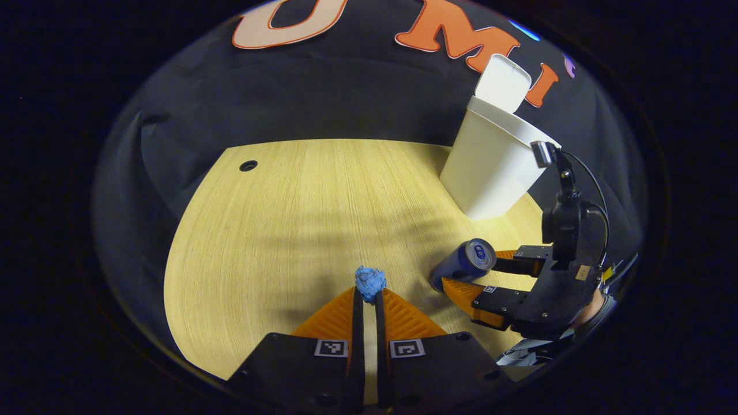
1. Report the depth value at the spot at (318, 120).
roughly 0.448 m
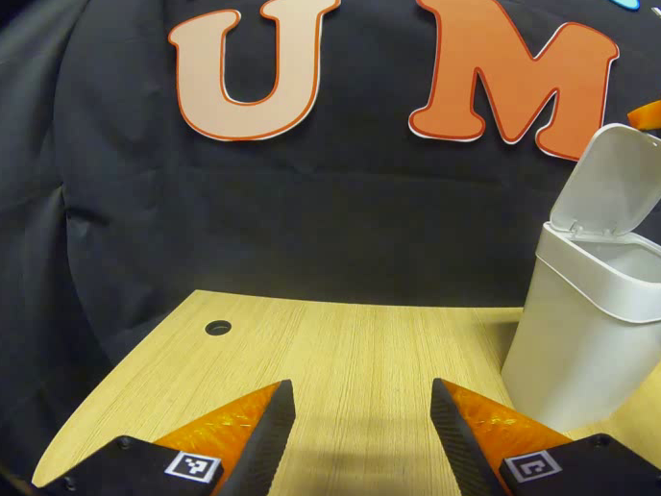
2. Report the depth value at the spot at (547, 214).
roughly 0.450 m
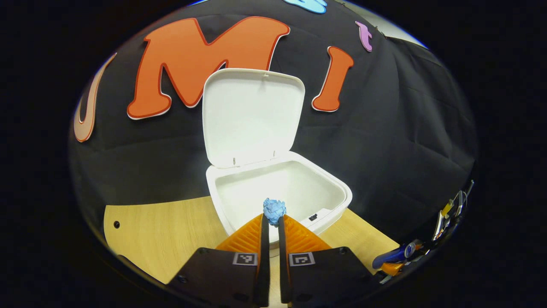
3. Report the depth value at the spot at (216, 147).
roughly 0.239 m
